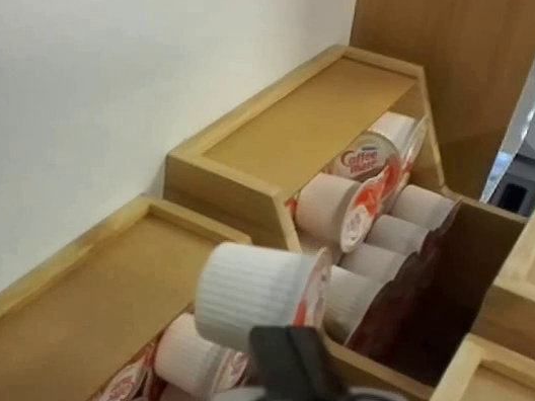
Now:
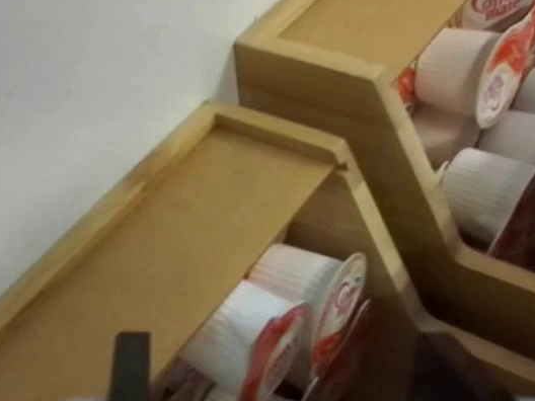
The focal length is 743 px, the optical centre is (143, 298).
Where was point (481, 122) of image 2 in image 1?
[343, 247]
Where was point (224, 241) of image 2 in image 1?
[153, 298]
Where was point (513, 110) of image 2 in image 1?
[366, 243]
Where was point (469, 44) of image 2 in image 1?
[338, 187]
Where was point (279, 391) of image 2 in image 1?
out of view
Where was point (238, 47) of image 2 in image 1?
[170, 158]
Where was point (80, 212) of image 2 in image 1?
[38, 260]
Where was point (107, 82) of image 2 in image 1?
[77, 161]
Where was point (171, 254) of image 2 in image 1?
[110, 303]
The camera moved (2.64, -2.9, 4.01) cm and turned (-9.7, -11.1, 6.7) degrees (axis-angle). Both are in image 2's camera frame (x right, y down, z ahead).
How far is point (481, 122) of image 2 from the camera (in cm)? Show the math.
Match in image 1: (343, 247)
Lens distortion: small
Corrected for the turn = (343, 247) rotated by (9.7, 11.1, -6.7) degrees = (501, 74)
Disparity in y = 74 - 122 = -48 px
Pixels from centre = 74 - 298 = -224 px
Depth = (focal length × move down - pixels from centre × move ahead) / disparity = (743 × (-2.9) - (-224) × 4.01) / (-48) = (-2154.7 - (-898.24)) / (-48) = -1256.46 / (-48) = 26.2 cm
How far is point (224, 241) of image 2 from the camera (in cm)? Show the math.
Match in image 1: (153, 298)
Lens distortion: small
Corrected for the turn = (153, 298) rotated by (9.7, 11.1, -6.7) degrees = (293, 160)
Disparity in y = 160 - 241 = -81 px
Pixels from centre = 160 - 298 = -138 px
Depth = (focal length × move down - pixels from centre × move ahead) / disparity = (743 × (-2.9) - (-138) × 4.01) / (-81) = (-2154.7 - (-553.38)) / (-81) = -1601.32 / (-81) = 19.8 cm
